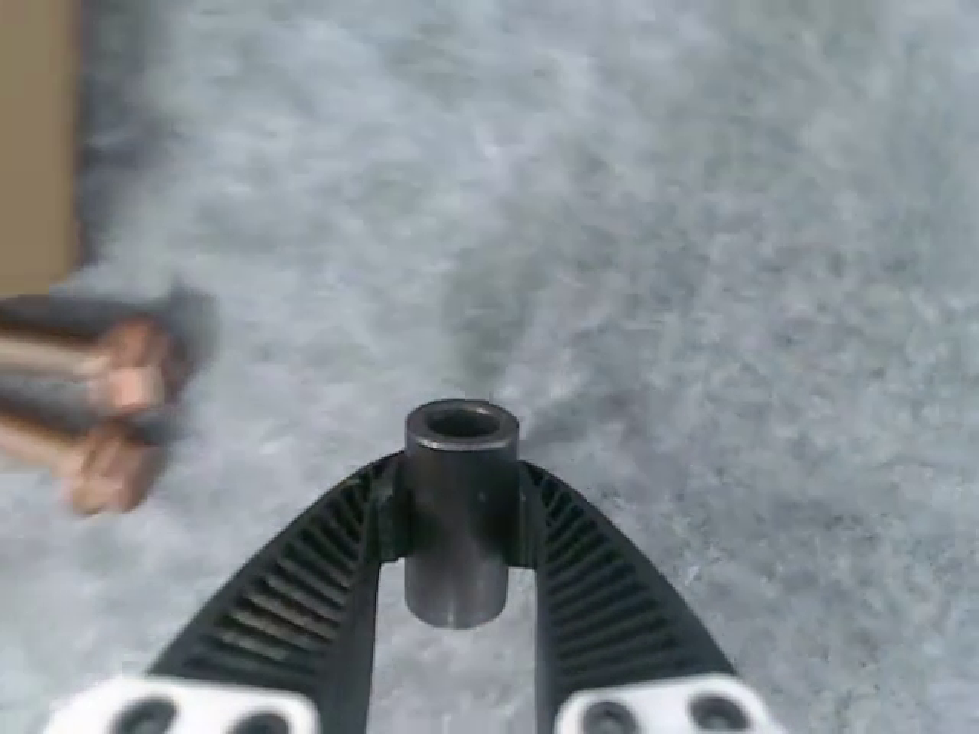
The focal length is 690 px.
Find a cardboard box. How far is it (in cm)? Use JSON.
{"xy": [39, 29], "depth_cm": 12.1}
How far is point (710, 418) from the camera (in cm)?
14.8
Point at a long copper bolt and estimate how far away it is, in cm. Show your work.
Location: (107, 470)
Edges: (75, 510), (80, 435)
Size in the image = √((80 - 75)² + (510 - 435)²) = 75 px
Actual size ≈ 1.4 cm
Depth = focal length · actual size / size in the image = 690 · 1.4 / 75 = 12.9 cm
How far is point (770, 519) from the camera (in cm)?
15.3
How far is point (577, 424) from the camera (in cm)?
14.8
